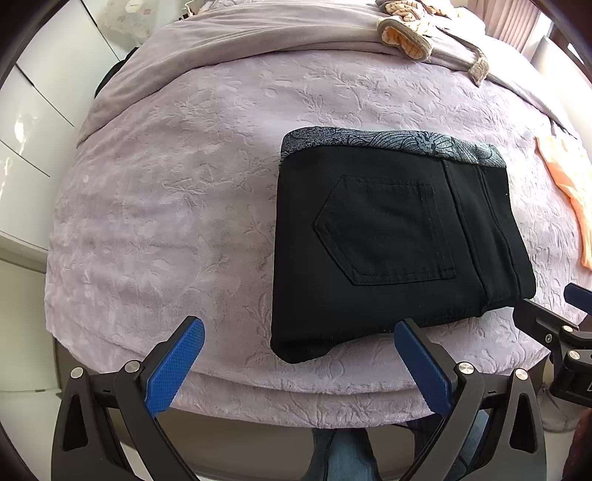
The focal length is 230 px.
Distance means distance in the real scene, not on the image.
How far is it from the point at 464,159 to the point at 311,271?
20.1 cm

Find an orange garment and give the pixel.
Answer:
[570, 185]

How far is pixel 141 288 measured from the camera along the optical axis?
0.218m

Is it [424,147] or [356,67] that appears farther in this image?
[356,67]

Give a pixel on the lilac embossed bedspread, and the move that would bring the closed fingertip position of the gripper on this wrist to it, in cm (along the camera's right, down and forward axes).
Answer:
(178, 192), offset (-14.5, -10.6, 11.6)

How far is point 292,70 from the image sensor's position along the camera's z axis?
0.297m

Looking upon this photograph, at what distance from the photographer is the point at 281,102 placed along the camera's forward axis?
0.275 metres

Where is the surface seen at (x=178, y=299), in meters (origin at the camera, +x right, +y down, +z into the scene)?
(-0.124, 0.050, 0.213)

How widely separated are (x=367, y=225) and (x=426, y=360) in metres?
0.112

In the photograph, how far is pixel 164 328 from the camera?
0.205 meters

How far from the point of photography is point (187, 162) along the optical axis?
25.8cm

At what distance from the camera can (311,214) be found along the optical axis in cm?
17.2

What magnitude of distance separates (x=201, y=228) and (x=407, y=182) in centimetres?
21.0

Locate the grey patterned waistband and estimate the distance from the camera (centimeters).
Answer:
[389,143], 18.4 centimeters

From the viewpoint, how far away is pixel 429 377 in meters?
0.069

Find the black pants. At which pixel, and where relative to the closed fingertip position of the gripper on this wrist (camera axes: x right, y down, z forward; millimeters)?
(392,241), offset (72, -43, 33)

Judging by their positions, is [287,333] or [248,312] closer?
[287,333]

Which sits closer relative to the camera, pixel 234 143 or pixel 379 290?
pixel 379 290

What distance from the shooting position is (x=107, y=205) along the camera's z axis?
25.6 cm

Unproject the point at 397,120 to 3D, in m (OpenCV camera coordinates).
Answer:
(0.138, -0.180, 0.257)

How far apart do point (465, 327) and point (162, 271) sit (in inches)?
12.81
